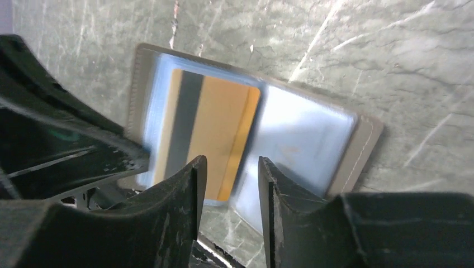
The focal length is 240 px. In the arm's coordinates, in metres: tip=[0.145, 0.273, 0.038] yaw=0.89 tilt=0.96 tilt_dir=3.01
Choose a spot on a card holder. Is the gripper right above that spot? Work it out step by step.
Card holder: pixel (313, 134)
Where the gripper would land: (254, 156)
Gap right in the picture ≈ 0.041 m
Gap up in the picture ≈ 0.018 m
Picture right, in the arm's axes = (cos(yaw), sin(yaw)) = (cos(0.89), sin(0.89)) = (0.629, 0.777)
Picture up, in the arm's axes = (-sin(yaw), cos(yaw)) = (-0.777, 0.629)
Move = gap right × picture right + gap up × picture up = 0.041 × (0.629, 0.777) + 0.018 × (-0.777, 0.629) = (0.012, 0.043) m
Target = tip + move = (0.145, 0.273) + (0.012, 0.043) = (0.157, 0.316) m
Length of the move = √(0.012² + 0.043²) = 0.045 m
Lined up (within 0.02 m)? 0.045 ≥ 0.02, so no
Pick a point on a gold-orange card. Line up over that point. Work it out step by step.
Gold-orange card: pixel (223, 128)
Where the gripper would land: (254, 156)
Gap right in the picture ≈ -0.011 m
Gap up in the picture ≈ 0.020 m
Picture right, in the arm's axes = (cos(yaw), sin(yaw)) = (cos(0.89), sin(0.89)) = (0.629, 0.777)
Picture up, in the arm's axes = (-sin(yaw), cos(yaw)) = (-0.777, 0.629)
Move = gap right × picture right + gap up × picture up = -0.011 × (0.629, 0.777) + 0.020 × (-0.777, 0.629) = (-0.022, 0.004) m
Target = tip + move = (0.145, 0.273) + (-0.022, 0.004) = (0.123, 0.277) m
Length of the move = √((-0.022)² + 0.004²) = 0.022 m
Already lined up (within 0.02 m)? 0.022 ≥ 0.02, so no
